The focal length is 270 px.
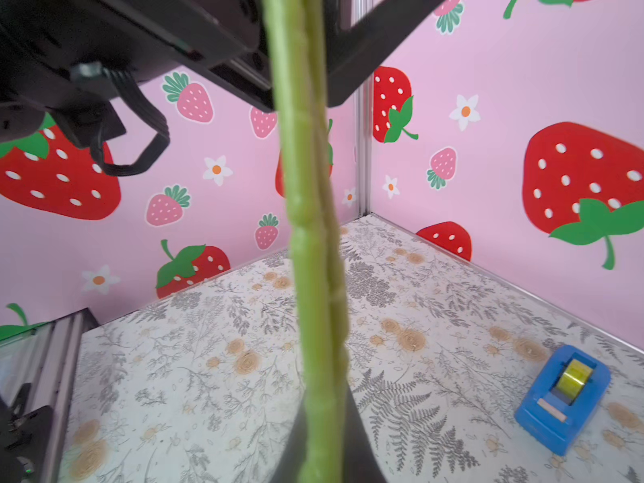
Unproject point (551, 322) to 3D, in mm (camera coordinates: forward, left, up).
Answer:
(442, -382, -126)

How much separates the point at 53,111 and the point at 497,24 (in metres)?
0.59

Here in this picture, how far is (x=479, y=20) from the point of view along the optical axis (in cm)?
45.7

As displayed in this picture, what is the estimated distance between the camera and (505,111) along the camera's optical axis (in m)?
0.47

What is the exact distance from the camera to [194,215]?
24.08 inches

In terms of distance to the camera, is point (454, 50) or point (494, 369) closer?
point (494, 369)

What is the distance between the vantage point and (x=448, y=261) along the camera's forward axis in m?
0.60

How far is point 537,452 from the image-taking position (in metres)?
0.30

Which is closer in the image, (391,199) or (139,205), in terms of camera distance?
(139,205)

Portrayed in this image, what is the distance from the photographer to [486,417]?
33.7cm

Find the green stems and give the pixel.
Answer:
(314,250)

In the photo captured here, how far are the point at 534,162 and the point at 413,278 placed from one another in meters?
0.29

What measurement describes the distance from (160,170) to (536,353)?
71.8cm

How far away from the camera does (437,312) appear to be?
19.01 inches

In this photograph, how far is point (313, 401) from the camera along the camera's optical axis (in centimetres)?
6.5

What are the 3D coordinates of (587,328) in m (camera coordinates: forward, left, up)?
(0.429, -0.430, -0.131)

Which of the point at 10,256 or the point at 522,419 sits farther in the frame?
the point at 10,256

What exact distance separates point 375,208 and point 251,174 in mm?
394
